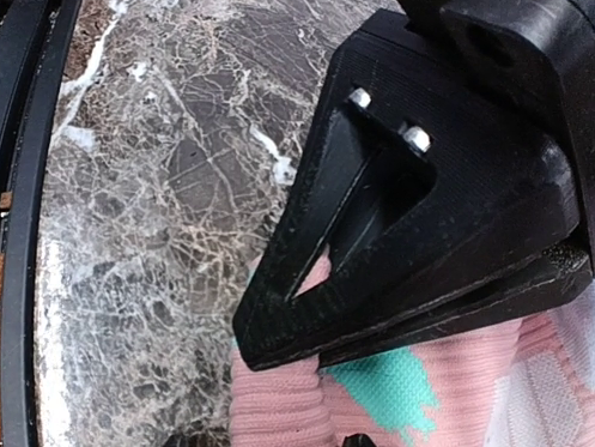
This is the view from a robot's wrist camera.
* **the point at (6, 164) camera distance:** 12.1 cm.
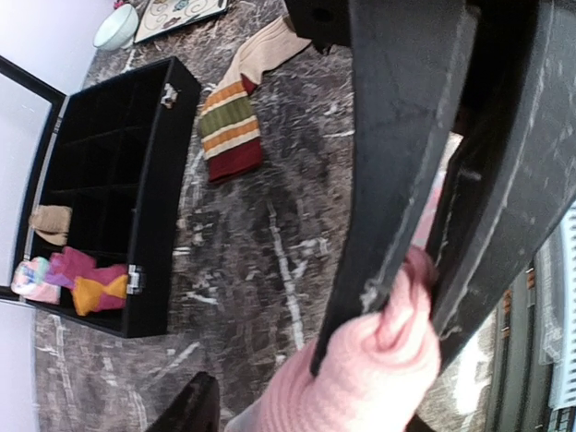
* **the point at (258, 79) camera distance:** 39.8 cm.
